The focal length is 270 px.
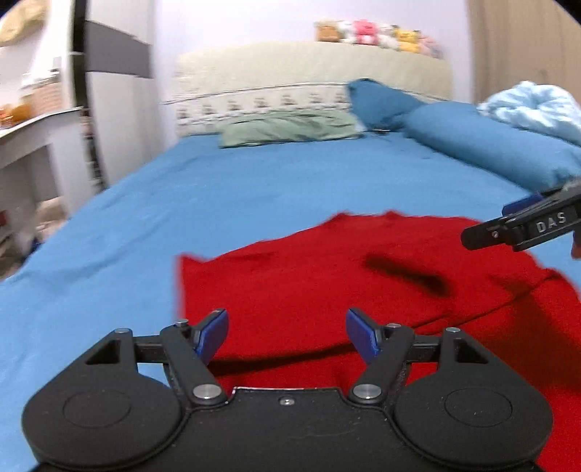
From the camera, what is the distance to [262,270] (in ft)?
0.987

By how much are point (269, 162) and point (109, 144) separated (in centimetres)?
84.5

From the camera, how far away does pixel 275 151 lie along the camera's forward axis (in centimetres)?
99.0

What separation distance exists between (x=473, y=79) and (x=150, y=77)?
199.8cm

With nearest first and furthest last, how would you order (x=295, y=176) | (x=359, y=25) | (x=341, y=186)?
(x=341, y=186) < (x=295, y=176) < (x=359, y=25)

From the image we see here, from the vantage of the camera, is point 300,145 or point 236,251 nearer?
point 236,251

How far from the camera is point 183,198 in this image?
55.4 cm

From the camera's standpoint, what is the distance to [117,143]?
42.34 inches

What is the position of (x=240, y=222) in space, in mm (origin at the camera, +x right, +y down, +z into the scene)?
(-74, -49, 426)

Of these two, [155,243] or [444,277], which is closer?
[444,277]

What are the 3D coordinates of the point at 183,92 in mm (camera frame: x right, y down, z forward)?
(-662, -1033, 1420)

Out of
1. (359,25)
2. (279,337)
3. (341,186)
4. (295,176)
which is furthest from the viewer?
(359,25)

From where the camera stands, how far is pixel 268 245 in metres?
0.353

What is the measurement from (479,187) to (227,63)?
1.545 meters

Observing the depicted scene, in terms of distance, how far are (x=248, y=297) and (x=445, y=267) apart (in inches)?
8.63

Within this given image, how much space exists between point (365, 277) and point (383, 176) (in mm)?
450

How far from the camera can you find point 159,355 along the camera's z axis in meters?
0.090

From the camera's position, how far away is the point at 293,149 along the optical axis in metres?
1.005

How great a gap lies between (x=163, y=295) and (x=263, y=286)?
0.112 metres

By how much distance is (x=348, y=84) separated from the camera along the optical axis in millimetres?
1399

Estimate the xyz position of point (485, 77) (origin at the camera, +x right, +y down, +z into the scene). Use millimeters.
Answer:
(1089, -960, 931)

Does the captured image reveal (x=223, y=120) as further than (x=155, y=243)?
Yes

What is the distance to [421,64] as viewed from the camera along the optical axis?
1.299 m
